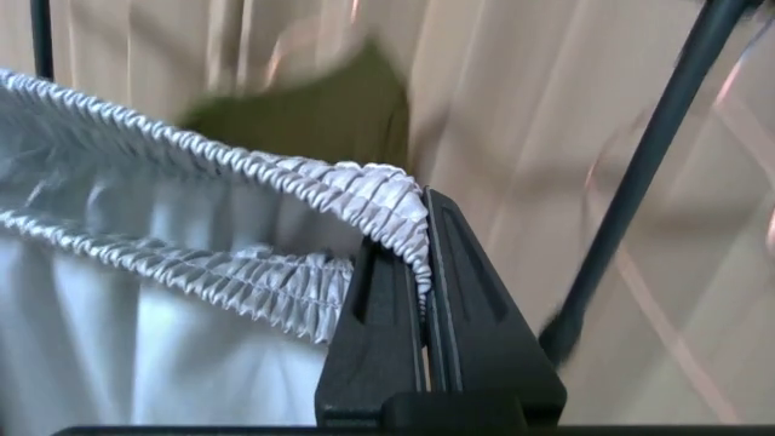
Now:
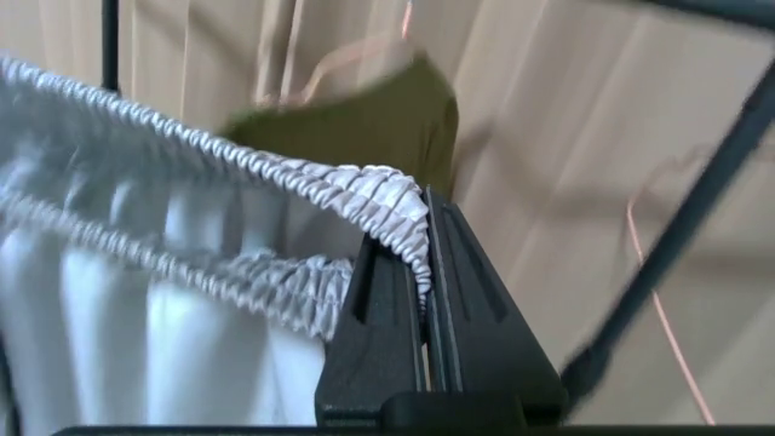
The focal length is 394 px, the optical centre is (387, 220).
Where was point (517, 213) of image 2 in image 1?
[482, 196]
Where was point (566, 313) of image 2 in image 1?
[538, 290]
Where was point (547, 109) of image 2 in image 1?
[502, 89]
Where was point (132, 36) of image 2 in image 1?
[69, 44]
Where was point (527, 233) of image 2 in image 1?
[493, 214]
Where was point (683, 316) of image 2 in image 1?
[647, 282]
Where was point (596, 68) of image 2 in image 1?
[544, 45]
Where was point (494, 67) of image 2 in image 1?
[447, 51]
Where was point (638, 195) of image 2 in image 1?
[595, 167]
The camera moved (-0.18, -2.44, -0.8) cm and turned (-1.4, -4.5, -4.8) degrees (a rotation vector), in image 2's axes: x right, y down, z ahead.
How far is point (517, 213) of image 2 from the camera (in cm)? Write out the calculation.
In image 1: (482, 196)
Lens distortion: small
With the camera's turn undone = (482, 196) rotated by (1.4, 4.5, 4.8) degrees = (518, 195)
Disparity in y = 195 - 213 = -18 px
Pixels from centre = 195 - 220 = -25 px
Depth = (focal length * move down - pixels from centre * move ahead) / disparity = (394 * (-2.44) - (-25) * (-0.8)) / (-18) = (-961.36 - 20) / (-18) = -981.36 / (-18) = 54.5 cm
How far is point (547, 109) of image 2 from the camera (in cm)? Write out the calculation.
In image 1: (502, 89)
Lens distortion: small
With the camera's turn undone = (502, 89) rotated by (1.4, 4.5, 4.8) degrees = (549, 86)
Disparity in y = 86 - 109 = -23 px
Pixels from centre = 86 - 220 = -134 px
Depth = (focal length * move down - pixels from centre * move ahead) / disparity = (394 * (-2.44) - (-134) * (-0.8)) / (-23) = (-961.36 - 107.2) / (-23) = -1068.56 / (-23) = 46.5 cm
